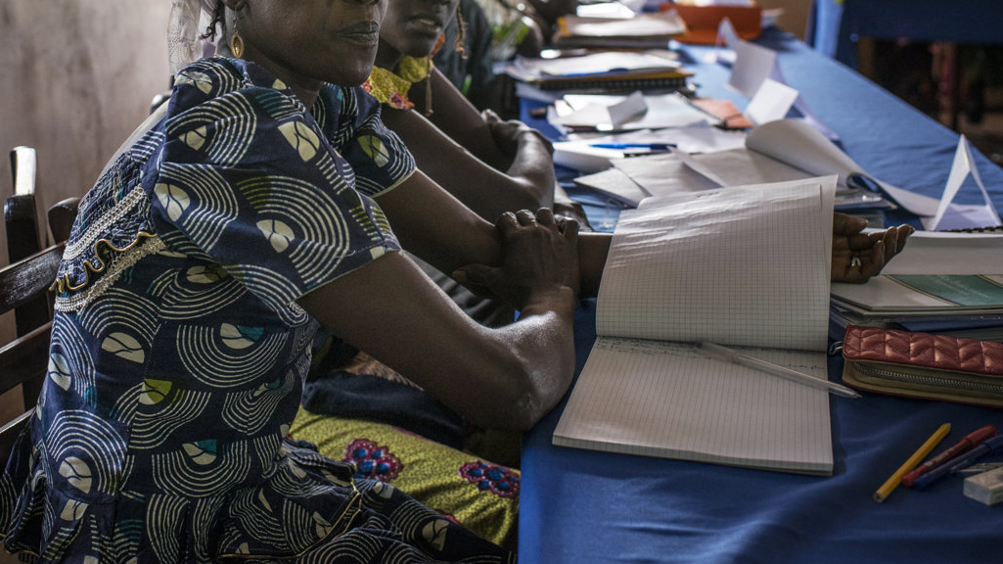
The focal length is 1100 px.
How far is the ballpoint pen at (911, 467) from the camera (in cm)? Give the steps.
Edge pixels: (949, 424), (875, 500)
True span across the line of sight: about 8.1 cm
Apparent span = sqrt((949 - 875)^2 + (500 - 424)^2) = 106 px
Depth = focal length * true span / apparent span = 1100 * 8.1 / 106 = 84.1 cm
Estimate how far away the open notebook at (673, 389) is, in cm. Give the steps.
Edge pixels: (726, 188), (728, 466)
True span across the line of sight: about 26.9 cm
Apparent span = sqrt((728 - 726)^2 + (466 - 188)^2) = 278 px
Depth = focal length * true span / apparent span = 1100 * 26.9 / 278 = 106.4 cm
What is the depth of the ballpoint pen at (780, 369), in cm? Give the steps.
Edge pixels: (700, 344), (858, 397)
True span across the line of sight: about 15.4 cm
Apparent span = sqrt((858 - 700)^2 + (397 - 344)^2) = 167 px
Depth = focal length * true span / apparent span = 1100 * 15.4 / 167 = 101.4 cm
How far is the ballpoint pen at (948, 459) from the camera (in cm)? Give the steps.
Edge pixels: (903, 486), (994, 427)
True span across the line of sight: about 8.4 cm
Apparent span = sqrt((994 - 903)^2 + (486 - 427)^2) = 108 px
Depth = focal length * true span / apparent span = 1100 * 8.4 / 108 = 85.6 cm
